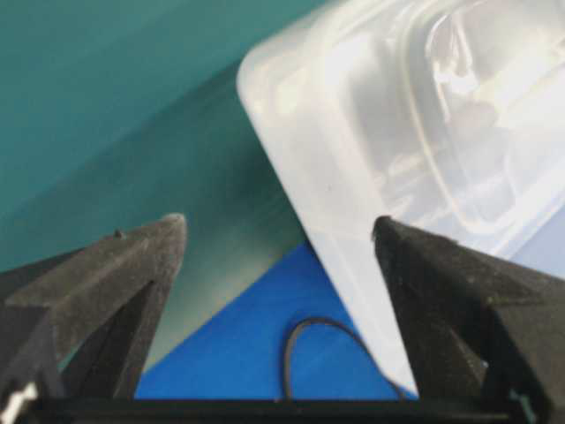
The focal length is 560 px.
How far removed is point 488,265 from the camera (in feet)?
0.375

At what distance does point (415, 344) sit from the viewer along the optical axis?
13.2 centimetres

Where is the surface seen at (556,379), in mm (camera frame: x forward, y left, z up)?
(87, -44, -27)

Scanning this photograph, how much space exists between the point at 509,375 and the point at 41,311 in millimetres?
76

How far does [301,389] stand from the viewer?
1.016ft

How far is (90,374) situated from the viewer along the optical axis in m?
0.126

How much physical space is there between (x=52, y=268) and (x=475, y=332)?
0.081 metres

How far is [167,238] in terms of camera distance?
0.148 m

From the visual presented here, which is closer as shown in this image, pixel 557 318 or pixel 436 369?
pixel 557 318

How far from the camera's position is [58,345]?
0.303 ft

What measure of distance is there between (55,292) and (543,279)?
8.9cm

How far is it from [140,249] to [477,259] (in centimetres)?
7.4

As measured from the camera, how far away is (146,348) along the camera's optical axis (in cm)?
13.9

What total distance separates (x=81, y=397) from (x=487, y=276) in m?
0.088

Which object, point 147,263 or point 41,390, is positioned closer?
point 41,390

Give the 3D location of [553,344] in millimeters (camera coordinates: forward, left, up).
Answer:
(88, -44, -21)

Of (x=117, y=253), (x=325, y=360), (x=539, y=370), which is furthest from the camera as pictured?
(x=325, y=360)

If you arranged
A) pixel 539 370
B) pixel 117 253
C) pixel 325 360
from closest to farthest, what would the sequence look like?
pixel 539 370 → pixel 117 253 → pixel 325 360

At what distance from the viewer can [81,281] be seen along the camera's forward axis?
0.344ft

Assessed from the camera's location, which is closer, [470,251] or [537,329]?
[537,329]

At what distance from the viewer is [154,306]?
143mm

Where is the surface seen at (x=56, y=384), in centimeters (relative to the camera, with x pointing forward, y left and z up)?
(9.3, 3.6, -2.9)

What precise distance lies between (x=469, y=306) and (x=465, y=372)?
1.33 inches
